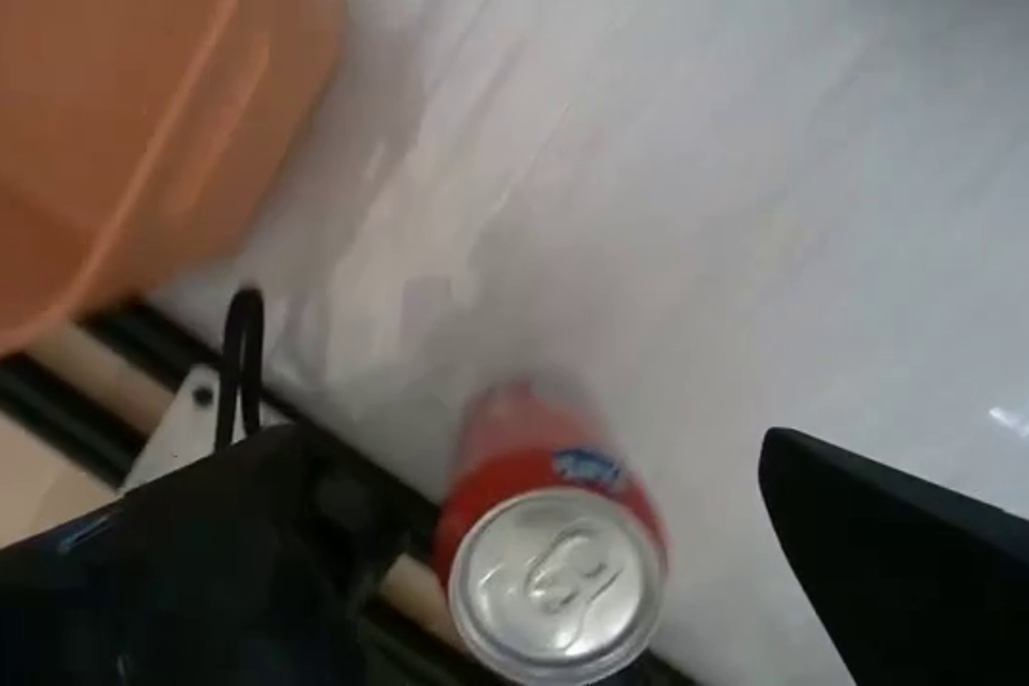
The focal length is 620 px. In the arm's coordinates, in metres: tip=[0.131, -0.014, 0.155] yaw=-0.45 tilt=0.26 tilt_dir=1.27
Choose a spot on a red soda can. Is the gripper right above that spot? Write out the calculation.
Red soda can: at (551, 553)
Where the gripper would land: (497, 357)
Offset right in the picture ≈ 0.012 m
Offset up in the picture ≈ -0.035 m
Picture right, in the arm's axes = (cos(yaw), sin(yaw)) = (cos(-0.45), sin(-0.45)) = (0.900, -0.435)
Picture up, in the arm's axes = (-sin(yaw), cos(yaw)) = (0.435, 0.900)
Move = offset right * picture right + offset up * picture up = 0.012 * (0.900, -0.435) + (-0.035) * (0.435, 0.900) = (-0.004, -0.037) m
New position = tip + move = (0.131, -0.014) + (-0.004, -0.037) = (0.127, -0.051) m
Distance to move = sqrt((-0.004)^2 + (-0.037)^2) = 0.037 m
Lined up (within 0.02 m)? 0.037 >= 0.02, so no
